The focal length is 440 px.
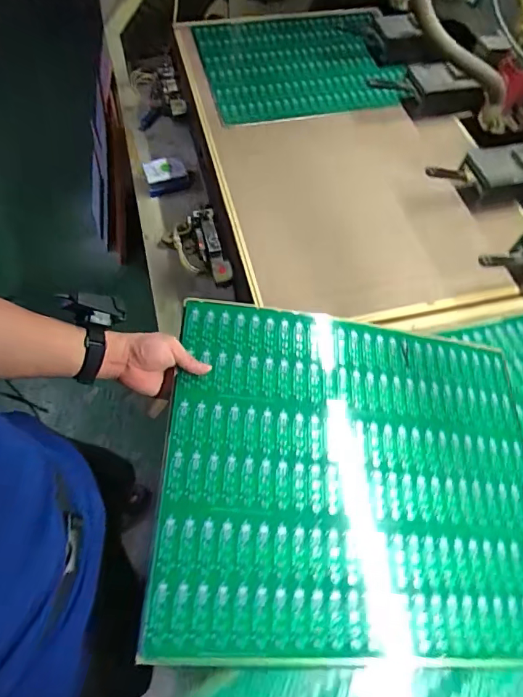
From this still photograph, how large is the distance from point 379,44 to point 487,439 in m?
1.095

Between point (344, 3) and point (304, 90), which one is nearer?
point (304, 90)

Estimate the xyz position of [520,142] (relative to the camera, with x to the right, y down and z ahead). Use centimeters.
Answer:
(56.8, -45.3, 98.0)

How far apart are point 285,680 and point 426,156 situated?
95.7 centimetres

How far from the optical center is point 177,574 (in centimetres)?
50.5

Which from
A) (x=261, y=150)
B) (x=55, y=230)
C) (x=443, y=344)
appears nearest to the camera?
(x=443, y=344)

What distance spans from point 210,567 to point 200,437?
0.150m

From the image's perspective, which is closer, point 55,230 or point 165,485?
point 165,485

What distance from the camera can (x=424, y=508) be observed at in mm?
614

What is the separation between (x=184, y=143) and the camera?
1376mm

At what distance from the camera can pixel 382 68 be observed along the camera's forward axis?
48.02 inches

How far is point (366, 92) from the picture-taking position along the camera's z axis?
115.1cm

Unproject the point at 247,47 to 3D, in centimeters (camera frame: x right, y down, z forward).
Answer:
(-4.4, -89.7, 130.0)

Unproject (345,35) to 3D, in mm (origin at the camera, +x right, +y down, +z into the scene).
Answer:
(238, -887, 1242)

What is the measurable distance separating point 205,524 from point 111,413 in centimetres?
123.3

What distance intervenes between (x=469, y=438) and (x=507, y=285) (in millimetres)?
369

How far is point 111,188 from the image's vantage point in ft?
5.879

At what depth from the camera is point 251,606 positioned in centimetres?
50.9

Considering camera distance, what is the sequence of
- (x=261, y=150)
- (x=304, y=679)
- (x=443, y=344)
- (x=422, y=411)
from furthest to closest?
1. (x=261, y=150)
2. (x=443, y=344)
3. (x=422, y=411)
4. (x=304, y=679)

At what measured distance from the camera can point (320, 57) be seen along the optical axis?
48.92 inches

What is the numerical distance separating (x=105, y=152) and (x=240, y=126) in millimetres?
883

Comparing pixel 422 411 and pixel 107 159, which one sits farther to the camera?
pixel 107 159

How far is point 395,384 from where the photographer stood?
2.253 ft
